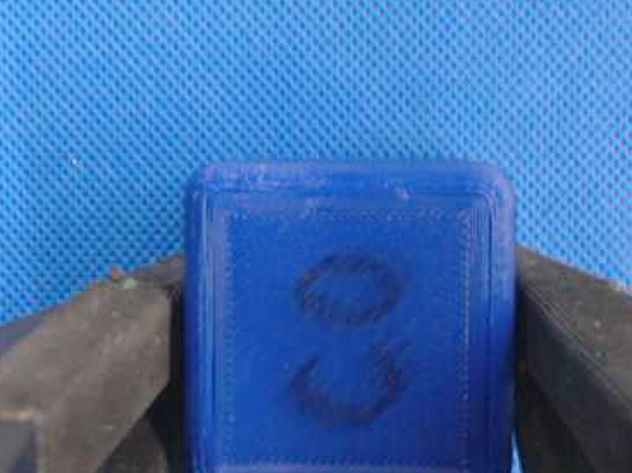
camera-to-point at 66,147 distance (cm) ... 16.7
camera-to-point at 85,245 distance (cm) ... 16.8
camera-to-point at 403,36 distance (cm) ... 16.4
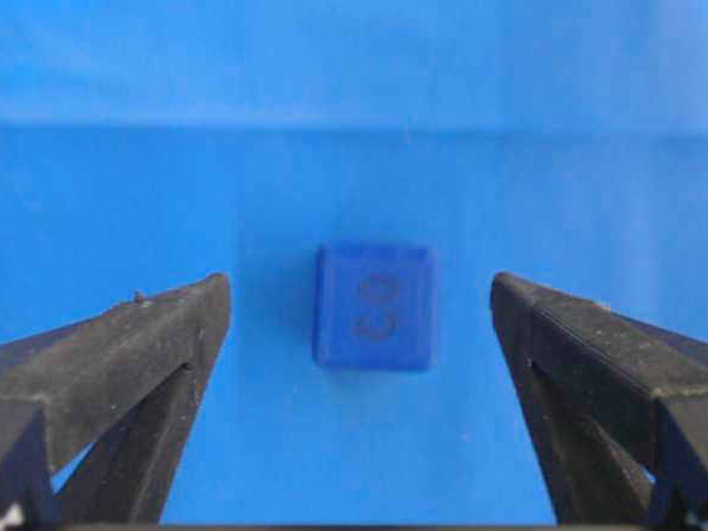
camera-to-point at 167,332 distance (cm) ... 12.8
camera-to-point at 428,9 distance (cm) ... 27.9
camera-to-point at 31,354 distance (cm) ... 10.6
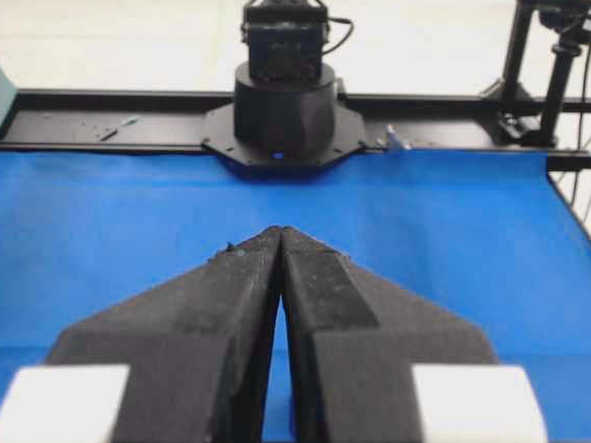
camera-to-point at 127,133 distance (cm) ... 85.0
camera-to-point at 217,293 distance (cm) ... 11.0
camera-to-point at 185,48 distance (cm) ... 243.2
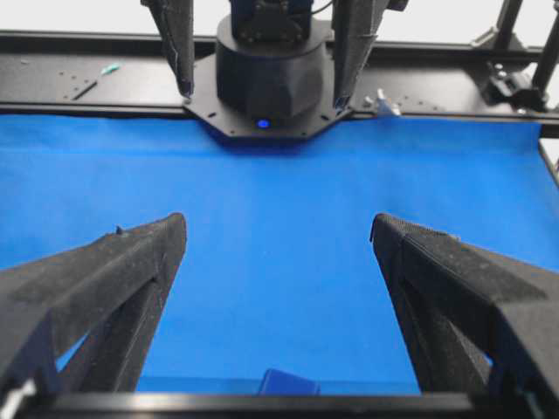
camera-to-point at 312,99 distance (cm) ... 62.4
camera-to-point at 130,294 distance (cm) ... 12.3
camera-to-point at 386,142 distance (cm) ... 61.8
